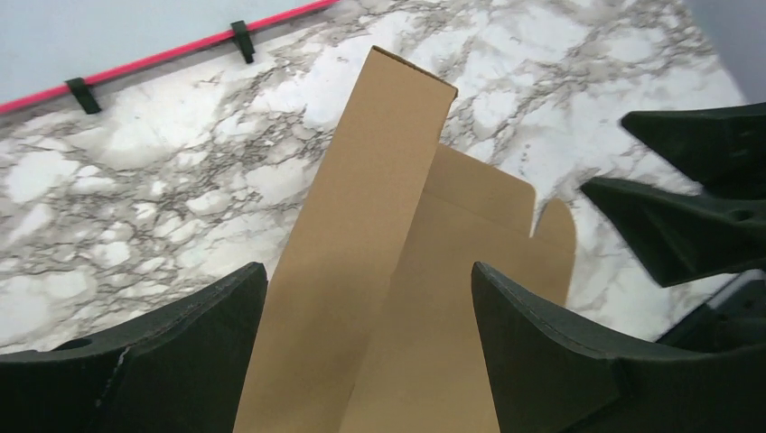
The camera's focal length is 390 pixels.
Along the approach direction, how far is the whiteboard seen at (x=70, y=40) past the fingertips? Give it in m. ~0.247 m.
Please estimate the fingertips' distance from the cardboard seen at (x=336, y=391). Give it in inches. ~3.0 in.
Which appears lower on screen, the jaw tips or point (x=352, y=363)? Point (x=352, y=363).
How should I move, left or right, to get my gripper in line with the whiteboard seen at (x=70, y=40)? Left.
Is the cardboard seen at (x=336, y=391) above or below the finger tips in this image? Below.
